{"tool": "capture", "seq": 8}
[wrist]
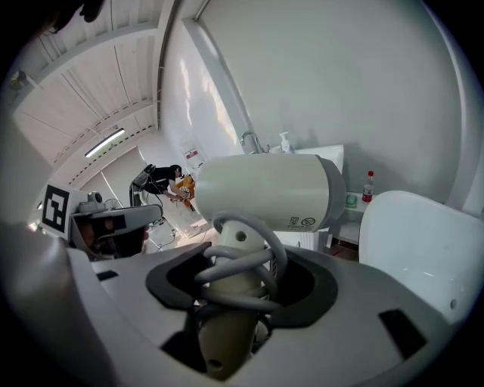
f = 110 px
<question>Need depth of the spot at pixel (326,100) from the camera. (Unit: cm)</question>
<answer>46.1cm</answer>
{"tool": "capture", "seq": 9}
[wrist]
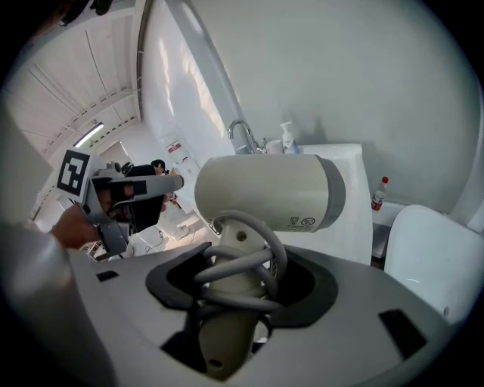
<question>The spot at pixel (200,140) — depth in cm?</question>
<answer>113.4cm</answer>
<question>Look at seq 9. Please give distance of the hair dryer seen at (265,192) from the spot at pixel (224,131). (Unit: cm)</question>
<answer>85.3cm</answer>
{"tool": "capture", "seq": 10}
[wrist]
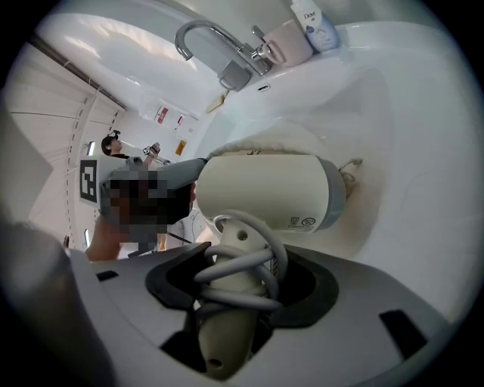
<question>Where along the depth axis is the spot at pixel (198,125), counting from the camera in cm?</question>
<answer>63.4cm</answer>
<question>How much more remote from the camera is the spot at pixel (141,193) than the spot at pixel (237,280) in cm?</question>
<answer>4.2cm</answer>
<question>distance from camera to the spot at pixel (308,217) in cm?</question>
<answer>8.2cm</answer>
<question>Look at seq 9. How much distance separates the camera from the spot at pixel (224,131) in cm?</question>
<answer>80.0cm</answer>
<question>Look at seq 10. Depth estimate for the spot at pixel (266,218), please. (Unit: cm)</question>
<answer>8.5cm</answer>
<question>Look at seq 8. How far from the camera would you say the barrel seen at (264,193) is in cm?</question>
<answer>9.5cm</answer>
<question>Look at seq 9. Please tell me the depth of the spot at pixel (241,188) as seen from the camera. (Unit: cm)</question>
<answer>8.7cm</answer>
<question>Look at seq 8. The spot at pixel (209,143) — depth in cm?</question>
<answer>143.4cm</answer>
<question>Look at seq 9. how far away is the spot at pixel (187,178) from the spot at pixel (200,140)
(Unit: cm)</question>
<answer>67.2cm</answer>
